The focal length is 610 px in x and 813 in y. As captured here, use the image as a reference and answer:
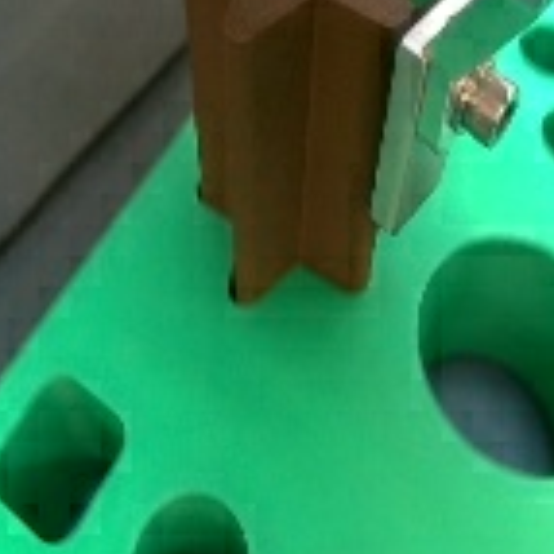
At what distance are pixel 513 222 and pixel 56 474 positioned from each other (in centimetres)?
14.0

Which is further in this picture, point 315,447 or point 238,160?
point 315,447

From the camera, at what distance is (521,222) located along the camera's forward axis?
175 millimetres

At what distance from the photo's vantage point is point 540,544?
5.37 inches

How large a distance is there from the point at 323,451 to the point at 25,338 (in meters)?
0.127

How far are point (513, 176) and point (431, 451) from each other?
0.242 feet

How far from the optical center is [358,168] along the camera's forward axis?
13.0 centimetres

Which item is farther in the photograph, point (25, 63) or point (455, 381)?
point (25, 63)

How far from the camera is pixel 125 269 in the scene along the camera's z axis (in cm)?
17.1

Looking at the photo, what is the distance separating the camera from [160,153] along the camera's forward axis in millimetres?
260

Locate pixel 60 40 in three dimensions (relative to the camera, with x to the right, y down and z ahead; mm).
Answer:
(-88, -72, 241)

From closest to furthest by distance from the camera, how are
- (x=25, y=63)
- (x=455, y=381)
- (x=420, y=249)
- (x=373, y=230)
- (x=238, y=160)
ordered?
(x=238, y=160)
(x=373, y=230)
(x=420, y=249)
(x=455, y=381)
(x=25, y=63)

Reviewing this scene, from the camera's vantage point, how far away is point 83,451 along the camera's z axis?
0.576 ft

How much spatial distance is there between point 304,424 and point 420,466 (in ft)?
0.093

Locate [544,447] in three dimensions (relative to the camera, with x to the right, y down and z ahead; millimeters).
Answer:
(84, 40, 193)

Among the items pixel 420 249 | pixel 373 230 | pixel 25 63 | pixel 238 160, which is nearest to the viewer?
pixel 238 160

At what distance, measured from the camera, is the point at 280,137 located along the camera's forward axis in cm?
12.6

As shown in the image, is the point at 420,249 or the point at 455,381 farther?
the point at 455,381

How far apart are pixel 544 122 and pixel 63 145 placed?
0.589 feet

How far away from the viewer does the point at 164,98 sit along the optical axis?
0.272 m

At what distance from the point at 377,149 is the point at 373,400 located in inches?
1.97

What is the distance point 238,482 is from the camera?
0.473ft

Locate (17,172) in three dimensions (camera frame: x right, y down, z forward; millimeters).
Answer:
(-100, -30, 231)
